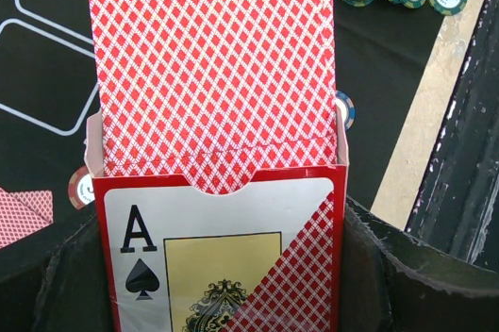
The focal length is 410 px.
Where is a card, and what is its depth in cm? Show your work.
Position in the image: (205, 254)
Endpoints: (111, 270), (331, 257)
Size in pixels = √((331 − 111)² + (270 − 257)²) = 220 px
Actual size ≈ 5.8 cm
Distance from the camera = focal length × actual size ÷ size in pixels = 410 × 5.8 ÷ 220 = 10.8 cm
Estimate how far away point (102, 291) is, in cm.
10.7
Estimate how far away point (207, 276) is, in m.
0.107
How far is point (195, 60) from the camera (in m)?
0.109
